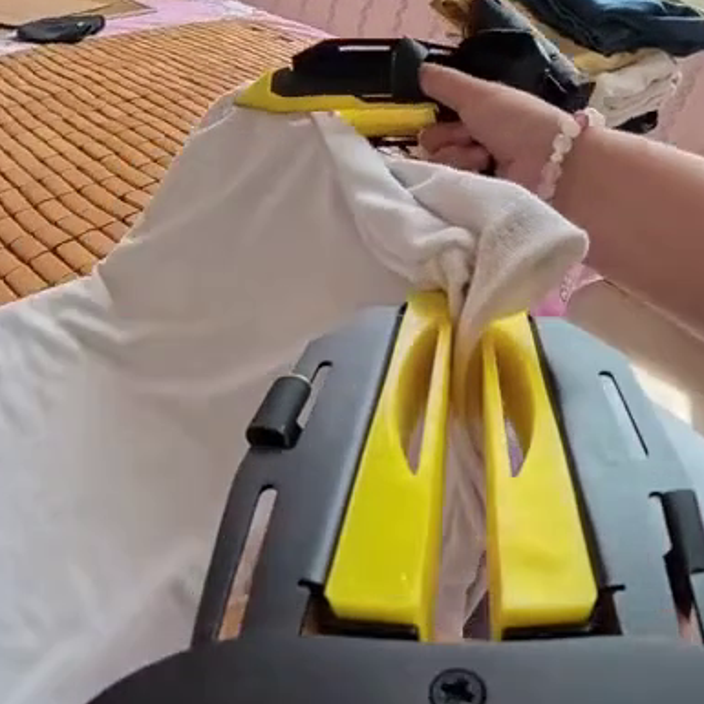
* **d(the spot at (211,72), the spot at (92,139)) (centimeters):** 29.5
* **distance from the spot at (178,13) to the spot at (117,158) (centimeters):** 69.2
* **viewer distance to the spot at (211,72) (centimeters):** 73.4
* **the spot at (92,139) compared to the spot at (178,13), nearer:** spot at (92,139)
